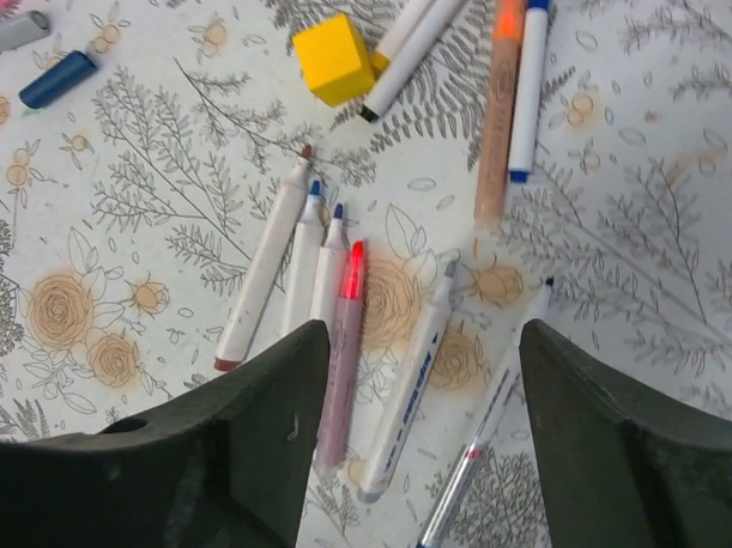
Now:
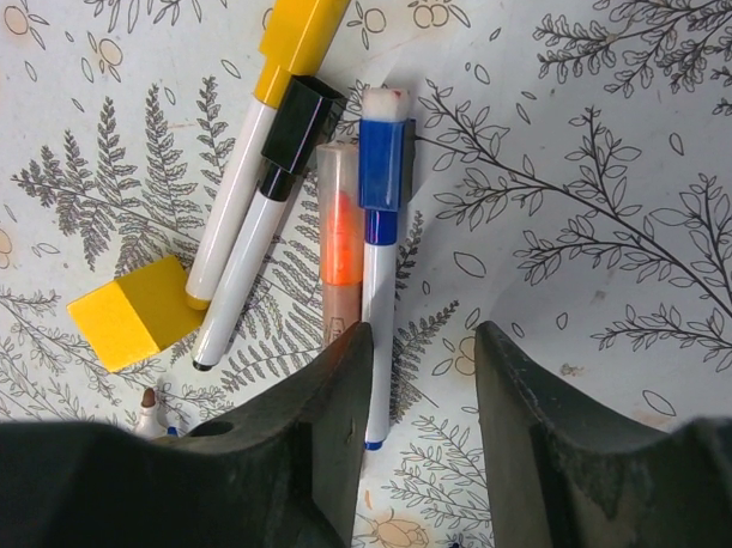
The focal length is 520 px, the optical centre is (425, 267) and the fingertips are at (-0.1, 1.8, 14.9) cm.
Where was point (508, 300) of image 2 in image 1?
[611, 65]
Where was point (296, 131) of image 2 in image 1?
out of view
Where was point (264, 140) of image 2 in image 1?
out of view
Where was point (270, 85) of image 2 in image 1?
out of view
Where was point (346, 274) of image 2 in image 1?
[514, 32]
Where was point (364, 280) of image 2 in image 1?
[524, 40]
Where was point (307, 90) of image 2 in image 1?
out of view
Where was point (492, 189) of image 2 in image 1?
out of view
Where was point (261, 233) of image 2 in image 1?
[447, 7]
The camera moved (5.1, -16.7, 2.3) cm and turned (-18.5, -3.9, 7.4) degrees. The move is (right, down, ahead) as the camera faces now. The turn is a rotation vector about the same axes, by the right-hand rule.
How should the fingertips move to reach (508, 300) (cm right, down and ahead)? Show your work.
In image 1: (611, 65)
Lens distortion: small
Corrected for the turn = (611, 65) rotated by (18.5, 3.9, -7.4) degrees = (652, -209)
Parallax in y = -209 - 300 = -509 px
Pixels from centre = -209 - 267 = -476 px
Depth = (focal length × move down - pixels from centre × move ahead) / parallax = (520 × (-16.7) - (-476) × 2.3) / (-509) = (-8684 - (-1094.8)) / (-509) = -7589.2 / (-509) = 14.9 cm
Right of the camera = (x - centre x) × depth / focal length = (508 - 425) × 14.9 / 520 = 2.4 cm
Down from the camera = (y - centre y) × depth / focal length = (300 - 267) × 14.9 / 520 = 0.9 cm
From the fingertips = (right, down, depth) - fingertips = (2.4, 0.9, 14.9) - (-0.1, 1.8, 14.9) = (2.5, -0.9, 0.0) cm
Would the fingertips close on that exact spot? maybe
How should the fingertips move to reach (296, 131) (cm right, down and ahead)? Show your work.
In image 1: out of view, so can't triangulate
Depth ≈ 13.4 cm
Right of the camera = (x - centre x) × depth / focal length = (296 - 425) × 13.4 / 520 = -3.3 cm
Down from the camera = (y - centre y) × depth / focal length = (131 - 267) × 13.4 / 520 = -3.5 cm
From the fingertips = (right, down, depth) - fingertips = (-3.3, -3.5, 13.4) - (-0.1, 1.8, 14.9) = (-3.2, -5.3, -1.5) cm
Would the fingertips close on that exact spot? no
